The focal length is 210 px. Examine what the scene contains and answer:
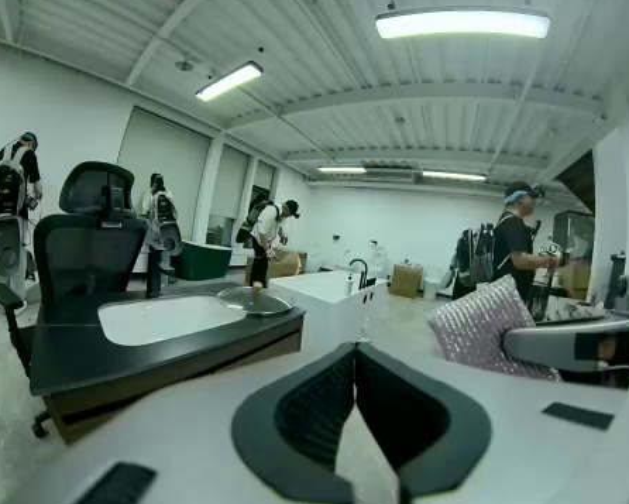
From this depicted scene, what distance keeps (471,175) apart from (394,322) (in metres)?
2.937

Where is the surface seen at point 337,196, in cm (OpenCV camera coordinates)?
(59.0, -145.1, 545.3)

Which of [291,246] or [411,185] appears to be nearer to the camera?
[411,185]

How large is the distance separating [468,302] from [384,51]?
7.941 ft

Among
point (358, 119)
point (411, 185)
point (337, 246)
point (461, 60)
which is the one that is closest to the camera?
point (461, 60)

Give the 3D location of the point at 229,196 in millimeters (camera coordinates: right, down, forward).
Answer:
(-1854, -1153, 4454)

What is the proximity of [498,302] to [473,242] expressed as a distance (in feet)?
4.616

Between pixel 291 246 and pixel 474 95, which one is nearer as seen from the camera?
pixel 474 95

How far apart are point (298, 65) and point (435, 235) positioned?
4.136m

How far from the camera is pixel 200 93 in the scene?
2214 mm

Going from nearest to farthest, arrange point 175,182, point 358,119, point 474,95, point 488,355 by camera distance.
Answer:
point 488,355
point 474,95
point 358,119
point 175,182

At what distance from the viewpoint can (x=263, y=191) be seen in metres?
5.129

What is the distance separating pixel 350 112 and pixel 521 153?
2.917 metres

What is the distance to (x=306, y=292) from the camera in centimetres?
178.2

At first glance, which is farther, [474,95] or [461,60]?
[474,95]

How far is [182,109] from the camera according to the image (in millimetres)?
2917

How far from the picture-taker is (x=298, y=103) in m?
2.698

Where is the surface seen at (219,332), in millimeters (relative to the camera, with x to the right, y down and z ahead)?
(-276, 229, 588)

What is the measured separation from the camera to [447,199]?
4078mm

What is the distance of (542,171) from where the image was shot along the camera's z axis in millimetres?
2165

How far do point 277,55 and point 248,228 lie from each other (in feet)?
7.070

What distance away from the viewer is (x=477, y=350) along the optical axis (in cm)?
14.1

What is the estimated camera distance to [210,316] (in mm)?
685
